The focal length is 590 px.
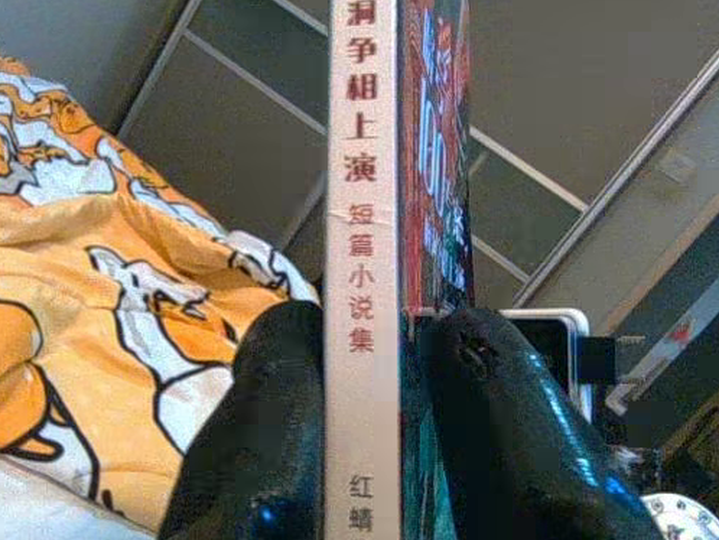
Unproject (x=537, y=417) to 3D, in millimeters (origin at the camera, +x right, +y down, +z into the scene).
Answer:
(20, 17, 66)

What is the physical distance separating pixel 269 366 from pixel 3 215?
512mm

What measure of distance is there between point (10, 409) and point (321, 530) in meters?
0.391

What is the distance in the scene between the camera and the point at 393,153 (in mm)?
72

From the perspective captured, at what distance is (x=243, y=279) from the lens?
707 millimetres

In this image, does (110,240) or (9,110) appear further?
(9,110)

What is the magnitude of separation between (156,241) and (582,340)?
1.846 ft

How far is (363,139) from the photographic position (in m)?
0.072

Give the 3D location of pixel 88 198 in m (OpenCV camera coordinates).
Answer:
(-0.295, -0.077, 0.631)

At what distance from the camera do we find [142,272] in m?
0.641

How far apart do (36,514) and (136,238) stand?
39.3 cm

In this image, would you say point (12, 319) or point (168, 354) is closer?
point (12, 319)

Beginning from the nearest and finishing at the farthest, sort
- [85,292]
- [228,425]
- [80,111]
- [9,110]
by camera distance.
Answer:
[228,425] < [85,292] < [9,110] < [80,111]

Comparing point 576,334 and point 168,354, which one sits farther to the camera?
point 168,354

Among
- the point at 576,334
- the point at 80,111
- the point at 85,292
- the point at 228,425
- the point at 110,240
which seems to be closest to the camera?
the point at 228,425

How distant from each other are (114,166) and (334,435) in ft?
2.915

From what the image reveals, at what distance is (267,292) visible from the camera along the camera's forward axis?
0.710 m

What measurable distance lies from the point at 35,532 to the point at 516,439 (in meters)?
0.377

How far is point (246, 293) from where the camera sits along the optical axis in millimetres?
704

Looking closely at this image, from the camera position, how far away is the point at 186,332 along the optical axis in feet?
1.898

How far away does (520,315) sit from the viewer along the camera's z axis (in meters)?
0.265

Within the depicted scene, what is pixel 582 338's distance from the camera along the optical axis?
24.9 centimetres

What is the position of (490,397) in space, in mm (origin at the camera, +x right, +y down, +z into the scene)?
(15, 15, 70)
